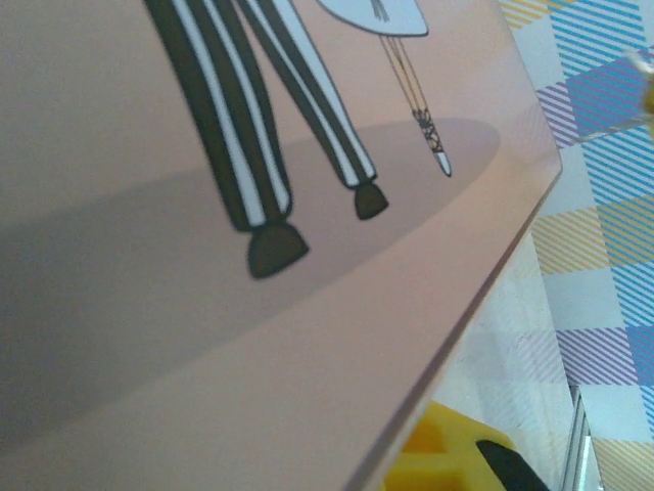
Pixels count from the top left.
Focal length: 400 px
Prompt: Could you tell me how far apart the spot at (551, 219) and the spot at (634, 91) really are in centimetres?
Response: roughly 18cm

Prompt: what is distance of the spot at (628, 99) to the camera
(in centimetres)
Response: roughly 50cm

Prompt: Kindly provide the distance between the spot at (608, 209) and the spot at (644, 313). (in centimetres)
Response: roughly 15cm

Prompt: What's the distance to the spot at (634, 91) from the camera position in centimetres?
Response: roughly 50cm

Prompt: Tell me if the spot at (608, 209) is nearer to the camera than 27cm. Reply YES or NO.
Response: NO

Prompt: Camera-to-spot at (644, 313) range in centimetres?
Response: roughly 54cm

